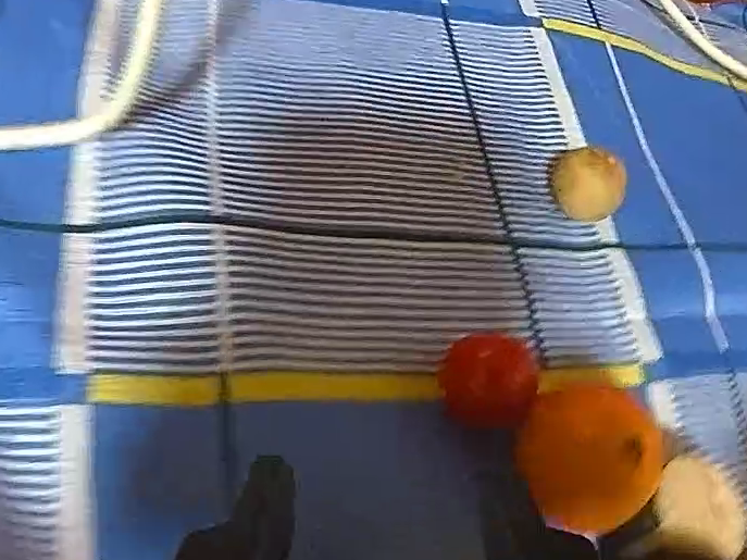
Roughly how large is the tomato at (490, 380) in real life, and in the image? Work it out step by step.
Real size: about 2.5 cm
Opposite edges: (438, 380), (538, 380)
Apparent size = 538 - 438 = 100 px
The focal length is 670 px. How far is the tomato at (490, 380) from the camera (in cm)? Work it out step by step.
Depth = focal length * real size / apparent size = 670 * 2.5 / 100 = 16.8 cm
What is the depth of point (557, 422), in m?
0.153
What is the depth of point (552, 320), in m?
0.199
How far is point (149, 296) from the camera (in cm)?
15.9
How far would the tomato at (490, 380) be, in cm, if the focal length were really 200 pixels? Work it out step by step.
Depth = focal length * real size / apparent size = 200 * 2.5 / 100 = 5.0 cm
